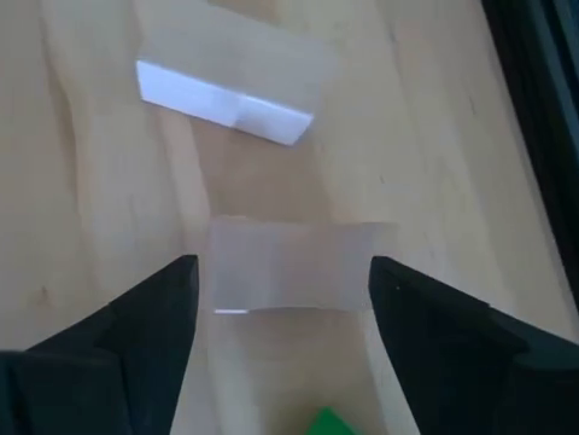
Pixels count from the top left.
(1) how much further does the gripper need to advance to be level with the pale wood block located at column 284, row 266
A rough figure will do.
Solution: 0.04 m
